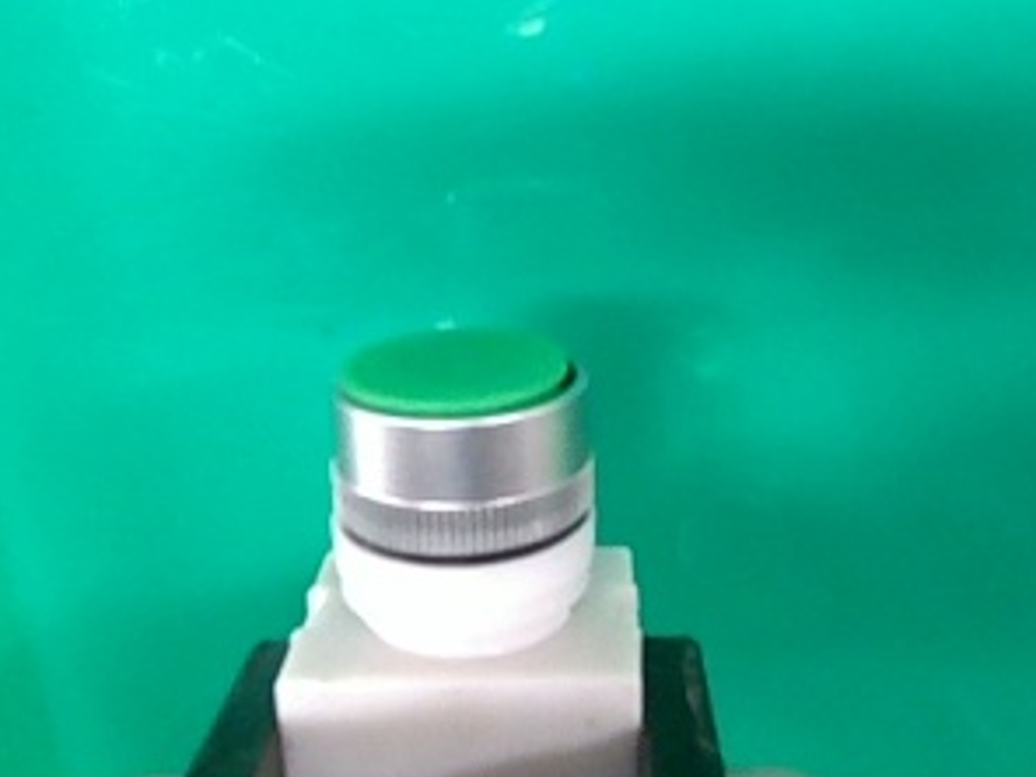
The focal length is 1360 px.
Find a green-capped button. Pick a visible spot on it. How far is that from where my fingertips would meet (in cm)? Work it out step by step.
Where the fingertips would meet: at (478, 776), depth ≈ 16.4 cm
Green-capped button: at (439, 372), depth ≈ 14.0 cm
Forward = object depth - fingertip depth = 14.0 - 16.4 = -2.4 cm
Right of the fingertips ≈ -0.2 cm
Down from the fingertips ≈ -5.1 cm
Total distance = √(forward² + right² + down²) = √((-2.4)² + (-0.2)² + (-5.1)²) = 5.6 cm
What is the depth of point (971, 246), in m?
0.189
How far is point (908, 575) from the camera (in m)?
0.201
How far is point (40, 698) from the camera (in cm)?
21.0
